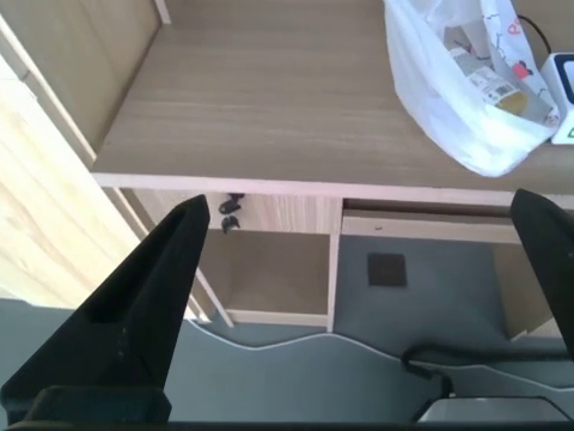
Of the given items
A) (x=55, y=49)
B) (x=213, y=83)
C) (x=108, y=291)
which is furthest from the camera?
(x=213, y=83)

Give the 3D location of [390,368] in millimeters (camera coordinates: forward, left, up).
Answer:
(1039, -285, -416)

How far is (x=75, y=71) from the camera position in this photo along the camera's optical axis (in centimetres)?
50.6

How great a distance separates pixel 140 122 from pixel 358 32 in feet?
1.24

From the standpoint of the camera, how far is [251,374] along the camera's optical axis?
1.06m

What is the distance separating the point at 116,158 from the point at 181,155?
81 millimetres

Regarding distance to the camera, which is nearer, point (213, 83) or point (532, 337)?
point (213, 83)

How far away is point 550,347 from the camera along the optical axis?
1.03 metres

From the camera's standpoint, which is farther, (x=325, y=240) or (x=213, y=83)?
(x=325, y=240)

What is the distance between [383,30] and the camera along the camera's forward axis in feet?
2.16

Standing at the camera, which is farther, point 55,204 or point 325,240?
point 325,240

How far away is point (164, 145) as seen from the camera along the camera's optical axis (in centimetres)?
52.8

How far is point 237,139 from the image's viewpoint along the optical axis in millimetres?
528

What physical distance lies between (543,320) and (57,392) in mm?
1053

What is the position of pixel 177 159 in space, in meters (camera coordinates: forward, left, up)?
(0.514, 0.136, 0.070)

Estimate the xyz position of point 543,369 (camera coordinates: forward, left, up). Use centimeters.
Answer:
(100.4, -70.5, -42.2)

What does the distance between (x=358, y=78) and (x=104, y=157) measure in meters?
0.37

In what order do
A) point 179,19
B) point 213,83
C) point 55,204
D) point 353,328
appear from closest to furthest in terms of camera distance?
point 213,83
point 55,204
point 179,19
point 353,328

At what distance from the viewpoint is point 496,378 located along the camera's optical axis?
3.282 feet

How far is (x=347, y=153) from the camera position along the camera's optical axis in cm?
50.4

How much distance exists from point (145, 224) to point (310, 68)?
365 millimetres

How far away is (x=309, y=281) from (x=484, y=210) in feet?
1.86

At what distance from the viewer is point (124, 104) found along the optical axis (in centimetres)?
57.6
